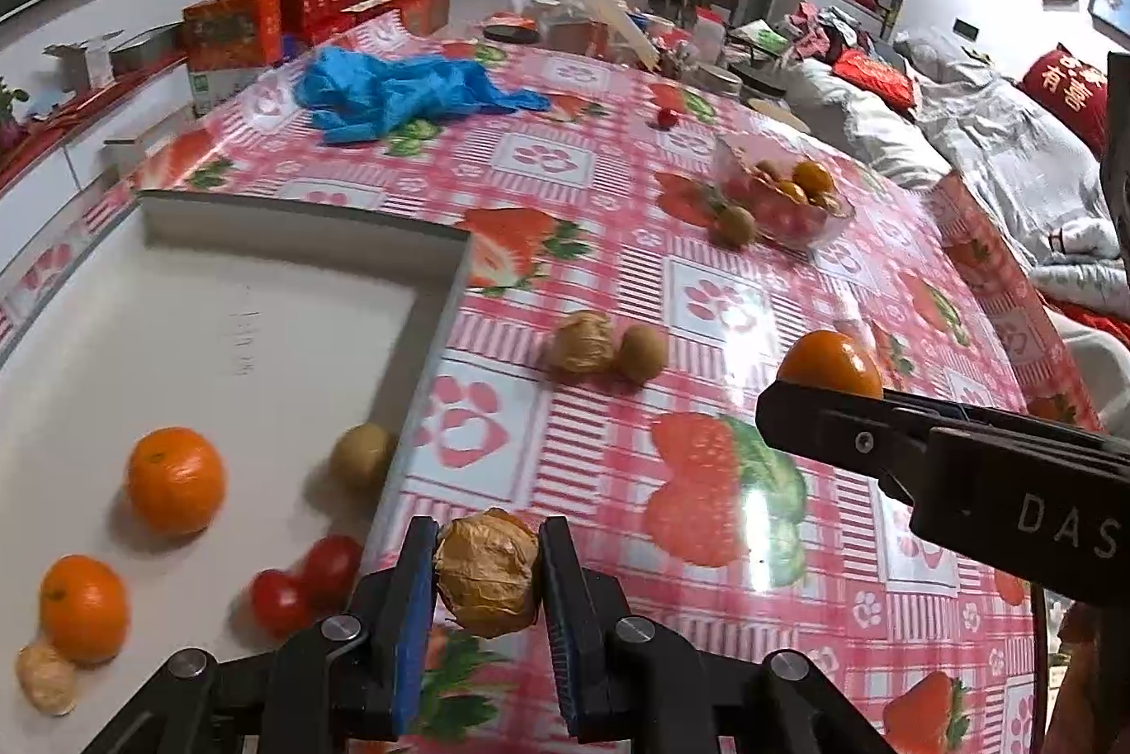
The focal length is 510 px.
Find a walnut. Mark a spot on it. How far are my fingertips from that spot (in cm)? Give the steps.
Where the fingertips would meet: pixel (489, 535), depth ≈ 13.1 cm
Walnut: pixel (486, 553), depth ≈ 10.3 cm
Forward = object depth − fingertip depth = 10.3 − 13.1 = -2.8 cm
Right of the fingertips ≈ -0.1 cm
Down from the fingertips ≈ -0.3 cm
Straight-line distance = √(forward² + right² + down²) = √((-2.8)² + (-0.1)² + (-0.3)²) = 2.8 cm
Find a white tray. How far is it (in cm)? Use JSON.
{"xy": [267, 326], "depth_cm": 22.3}
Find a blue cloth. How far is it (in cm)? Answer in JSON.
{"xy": [358, 95], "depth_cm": 35.8}
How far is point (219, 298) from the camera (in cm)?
23.0
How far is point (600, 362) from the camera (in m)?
0.22
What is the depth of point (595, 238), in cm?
29.4
